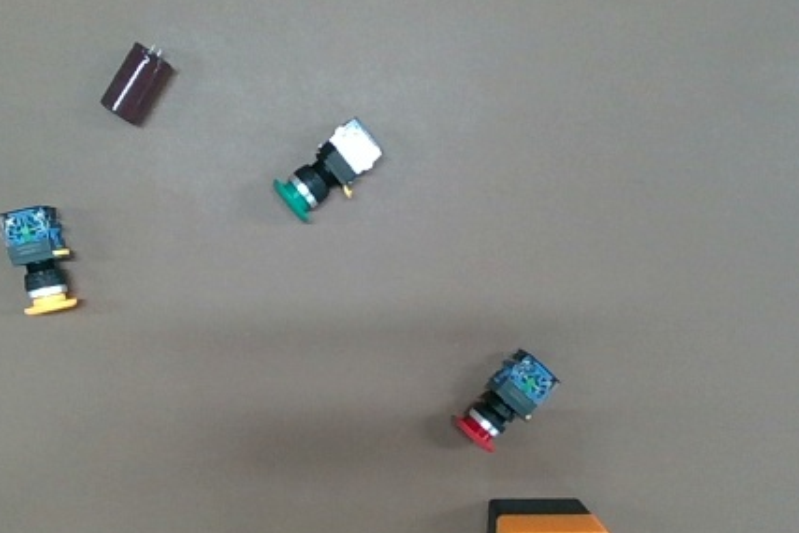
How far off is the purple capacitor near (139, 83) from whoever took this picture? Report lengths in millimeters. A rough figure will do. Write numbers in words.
Five hundred thirteen millimetres
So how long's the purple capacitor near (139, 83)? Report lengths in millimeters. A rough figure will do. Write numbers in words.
Fifty-four millimetres
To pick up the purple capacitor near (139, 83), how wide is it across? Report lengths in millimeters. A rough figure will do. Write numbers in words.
Thirty-three millimetres
